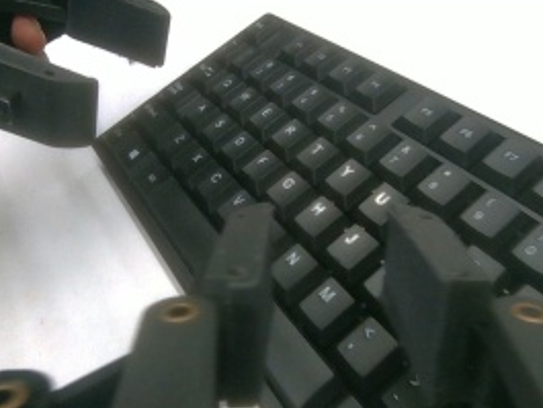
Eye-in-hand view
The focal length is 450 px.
Where along the depth axis is point 496,33, counting from the camera?
1. 3 cm
2. 11 cm
3. 22 cm
4. 6 cm
Answer: 3
Looking at this photo, what's the depth of the keys located at 449,181?
1. 15 cm
2. 22 cm
Answer: 1
So how far away from us is point 164,136 in this picture?
1. 22 cm
2. 48 cm
Answer: 1
Tell me by how much point 101,349 is farther from the camera than point 517,197.
1. 8 cm
2. 2 cm
3. 4 cm
4. 1 cm
Answer: 3
